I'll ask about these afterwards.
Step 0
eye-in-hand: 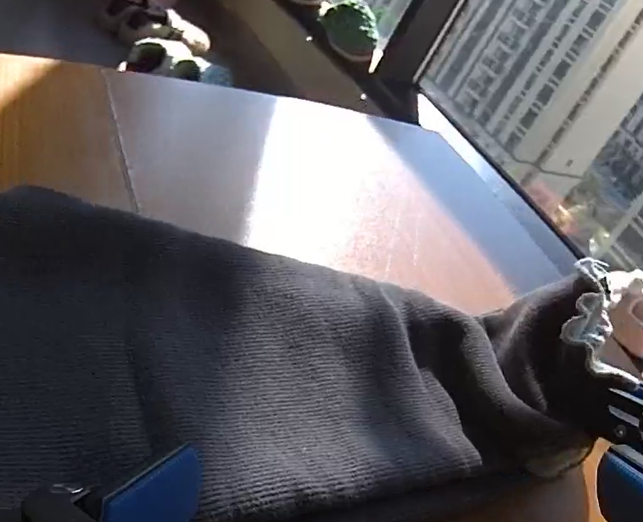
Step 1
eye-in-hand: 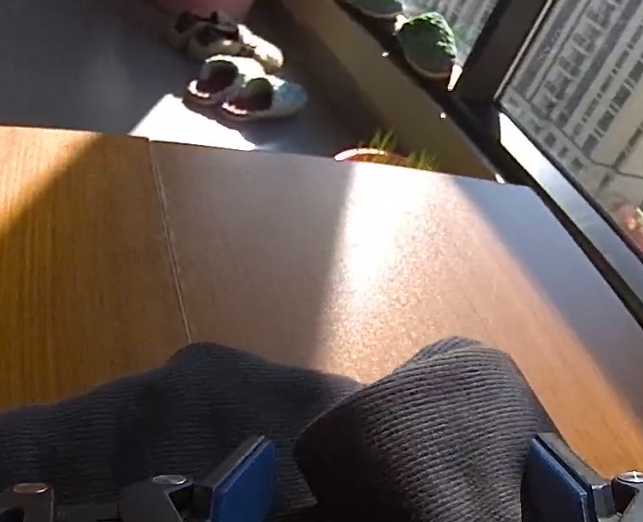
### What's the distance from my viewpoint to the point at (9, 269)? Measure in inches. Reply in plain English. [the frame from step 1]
It's roughly 8.6 inches from the lens.

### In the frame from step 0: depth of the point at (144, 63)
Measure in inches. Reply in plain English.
Somewhere near 57.2 inches.

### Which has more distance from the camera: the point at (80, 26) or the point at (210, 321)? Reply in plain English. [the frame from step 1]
The point at (80, 26) is further away.

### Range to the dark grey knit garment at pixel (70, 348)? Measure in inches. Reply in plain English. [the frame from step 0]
Looks like 6.7 inches.

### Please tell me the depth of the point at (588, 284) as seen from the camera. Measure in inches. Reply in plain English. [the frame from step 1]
Maybe 13.9 inches.

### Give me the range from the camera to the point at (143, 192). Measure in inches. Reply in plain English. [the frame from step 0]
10.7 inches, roughly.

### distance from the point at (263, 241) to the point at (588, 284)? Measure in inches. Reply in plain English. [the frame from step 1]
Just about 7.8 inches.

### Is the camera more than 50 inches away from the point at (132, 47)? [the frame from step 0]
yes

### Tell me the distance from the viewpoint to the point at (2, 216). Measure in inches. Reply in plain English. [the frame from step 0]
The point at (2, 216) sits about 7.2 inches away.

